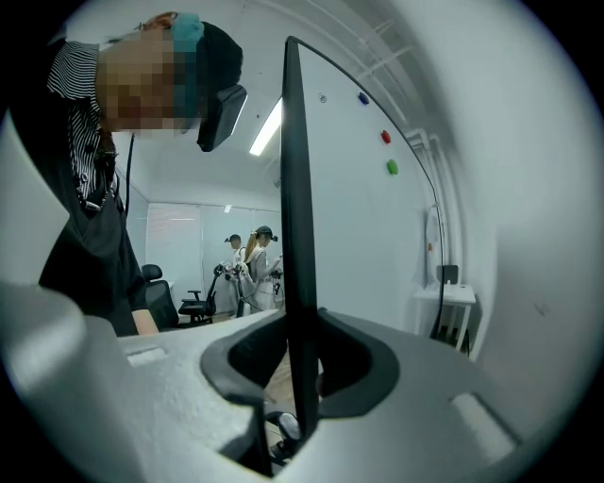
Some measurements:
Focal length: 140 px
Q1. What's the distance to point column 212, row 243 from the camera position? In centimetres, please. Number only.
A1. 283.2

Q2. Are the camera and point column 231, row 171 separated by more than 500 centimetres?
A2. No

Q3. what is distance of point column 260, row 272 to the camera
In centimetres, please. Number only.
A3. 150.2

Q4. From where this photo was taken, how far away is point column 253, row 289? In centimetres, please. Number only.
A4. 149.4

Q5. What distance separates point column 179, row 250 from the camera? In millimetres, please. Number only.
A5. 2420

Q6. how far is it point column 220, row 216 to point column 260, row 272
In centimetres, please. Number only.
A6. 222.5

